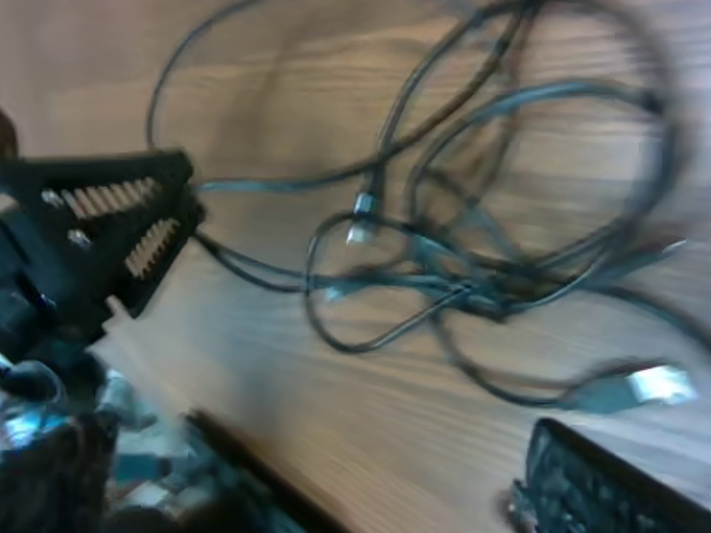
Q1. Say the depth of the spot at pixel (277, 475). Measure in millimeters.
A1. roughly 451 mm

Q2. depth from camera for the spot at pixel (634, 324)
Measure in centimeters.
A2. roughly 21.2 cm

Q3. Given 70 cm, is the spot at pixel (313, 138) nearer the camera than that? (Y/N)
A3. Y

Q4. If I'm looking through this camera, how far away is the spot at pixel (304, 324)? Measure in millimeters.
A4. roughly 371 mm

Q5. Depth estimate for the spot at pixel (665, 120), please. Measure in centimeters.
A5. roughly 18.8 cm

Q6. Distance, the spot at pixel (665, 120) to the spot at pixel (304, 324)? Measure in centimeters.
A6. roughly 26.1 cm

